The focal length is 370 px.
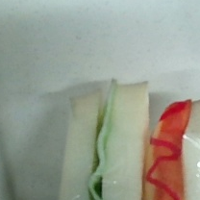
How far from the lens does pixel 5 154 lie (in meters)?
0.157

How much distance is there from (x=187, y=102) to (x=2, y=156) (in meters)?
0.079

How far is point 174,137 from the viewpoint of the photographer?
0.114 m

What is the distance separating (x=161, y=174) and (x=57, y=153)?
63 mm

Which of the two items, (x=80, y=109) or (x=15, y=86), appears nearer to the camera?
(x=80, y=109)

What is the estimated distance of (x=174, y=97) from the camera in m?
0.158

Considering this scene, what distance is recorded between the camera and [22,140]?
0.156m

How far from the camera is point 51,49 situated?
0.488 feet

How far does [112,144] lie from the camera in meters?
0.114

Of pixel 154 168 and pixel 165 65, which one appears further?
pixel 165 65

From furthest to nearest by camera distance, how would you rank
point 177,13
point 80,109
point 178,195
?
point 177,13, point 80,109, point 178,195

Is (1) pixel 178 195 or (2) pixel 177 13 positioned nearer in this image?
(1) pixel 178 195

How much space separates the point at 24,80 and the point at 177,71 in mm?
61

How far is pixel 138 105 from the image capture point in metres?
0.122

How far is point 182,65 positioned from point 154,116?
0.082ft

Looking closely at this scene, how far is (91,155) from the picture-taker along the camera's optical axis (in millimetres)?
116

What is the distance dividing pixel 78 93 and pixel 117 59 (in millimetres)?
21

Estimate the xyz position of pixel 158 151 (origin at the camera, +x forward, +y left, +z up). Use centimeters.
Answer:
(11.3, -1.8, -1.6)

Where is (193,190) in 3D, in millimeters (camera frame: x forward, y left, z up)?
(103, -27, -26)

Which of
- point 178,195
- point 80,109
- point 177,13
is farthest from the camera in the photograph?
point 177,13

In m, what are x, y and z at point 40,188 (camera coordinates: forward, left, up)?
(0.163, 0.025, -0.038)

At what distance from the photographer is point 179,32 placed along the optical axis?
15.1cm

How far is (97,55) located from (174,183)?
0.216 ft
